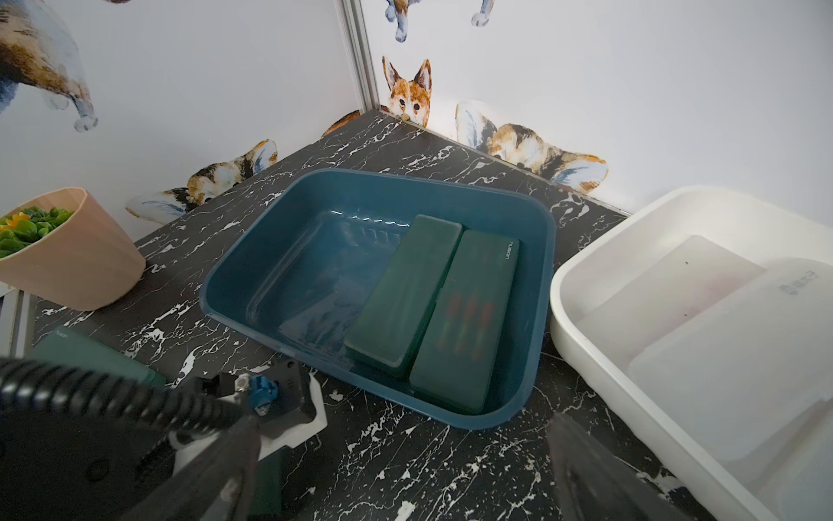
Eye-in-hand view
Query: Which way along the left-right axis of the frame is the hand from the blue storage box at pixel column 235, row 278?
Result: Right.
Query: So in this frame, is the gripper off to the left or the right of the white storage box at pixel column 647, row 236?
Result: Left.
